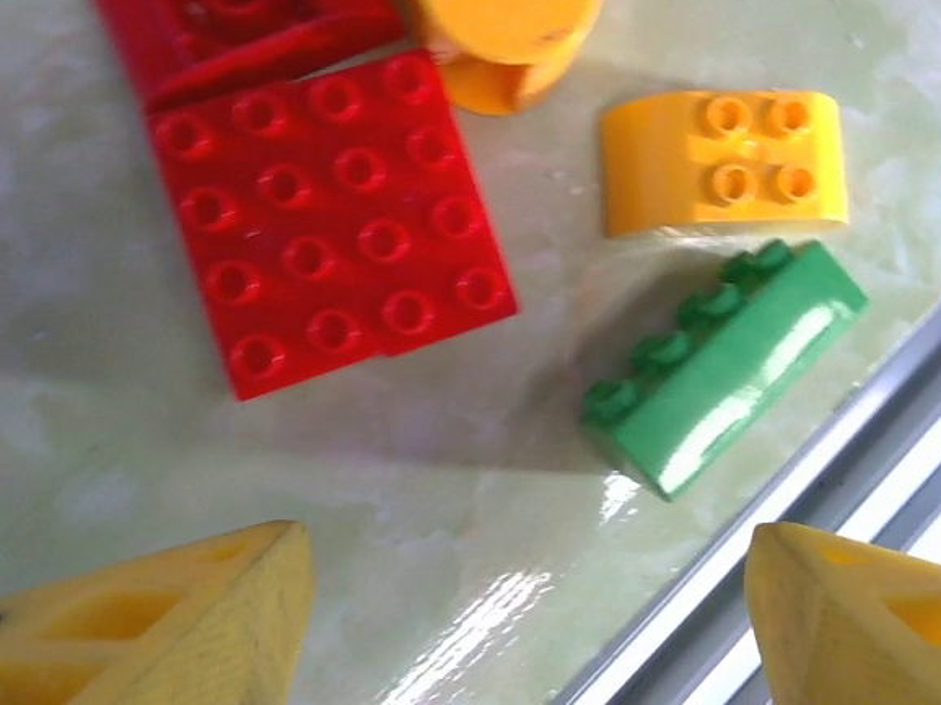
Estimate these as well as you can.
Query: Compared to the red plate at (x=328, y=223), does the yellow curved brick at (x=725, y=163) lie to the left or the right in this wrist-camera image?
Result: right
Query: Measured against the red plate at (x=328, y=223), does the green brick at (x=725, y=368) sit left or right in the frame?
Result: right
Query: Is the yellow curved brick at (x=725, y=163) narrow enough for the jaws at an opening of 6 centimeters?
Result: yes
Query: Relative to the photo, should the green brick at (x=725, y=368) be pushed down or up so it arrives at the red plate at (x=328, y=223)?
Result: up
